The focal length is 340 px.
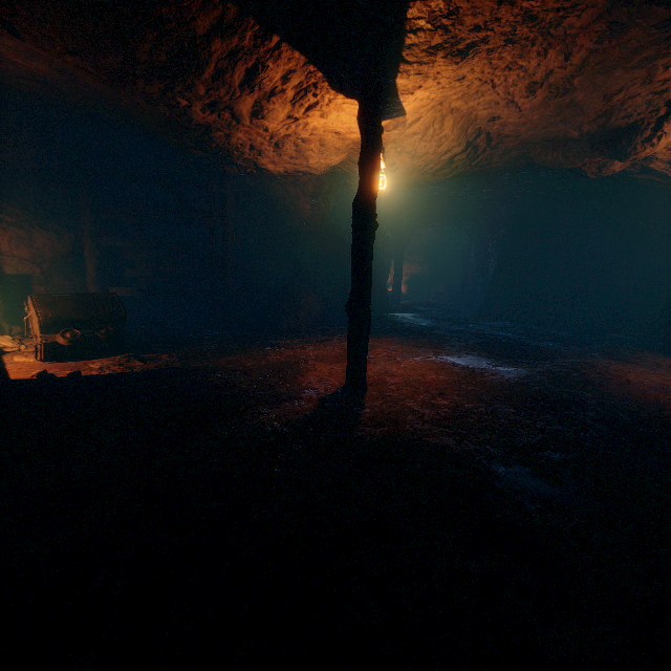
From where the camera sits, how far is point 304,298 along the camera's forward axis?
11031 mm

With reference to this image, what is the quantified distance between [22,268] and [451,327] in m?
13.1

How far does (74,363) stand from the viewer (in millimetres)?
6520

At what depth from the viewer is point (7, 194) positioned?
8320mm

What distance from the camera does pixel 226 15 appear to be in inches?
150

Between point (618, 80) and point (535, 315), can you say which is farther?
point (535, 315)

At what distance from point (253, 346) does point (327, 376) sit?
113 inches

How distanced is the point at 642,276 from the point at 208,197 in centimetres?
1645

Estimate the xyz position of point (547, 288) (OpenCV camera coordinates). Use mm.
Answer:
(8894, -1954, 14055)

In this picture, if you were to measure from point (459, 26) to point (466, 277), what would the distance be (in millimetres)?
17640

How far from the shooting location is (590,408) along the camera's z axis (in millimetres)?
5305

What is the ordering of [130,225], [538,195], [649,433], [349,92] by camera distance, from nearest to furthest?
[649,433] → [349,92] → [130,225] → [538,195]

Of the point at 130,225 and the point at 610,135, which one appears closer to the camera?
the point at 610,135

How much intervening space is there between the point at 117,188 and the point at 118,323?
186 inches

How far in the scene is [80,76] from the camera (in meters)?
5.10

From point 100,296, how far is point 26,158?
4113 millimetres

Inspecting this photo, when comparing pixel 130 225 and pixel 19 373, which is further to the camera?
pixel 130 225

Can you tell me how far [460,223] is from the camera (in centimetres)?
1684

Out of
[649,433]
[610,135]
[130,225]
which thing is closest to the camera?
[649,433]

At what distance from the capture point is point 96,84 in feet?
16.5

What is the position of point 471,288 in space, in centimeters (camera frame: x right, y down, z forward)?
(849, -292, 2097)

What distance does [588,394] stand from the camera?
19.3 ft

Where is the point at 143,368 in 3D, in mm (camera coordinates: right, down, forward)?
(-3622, 622, 6316)
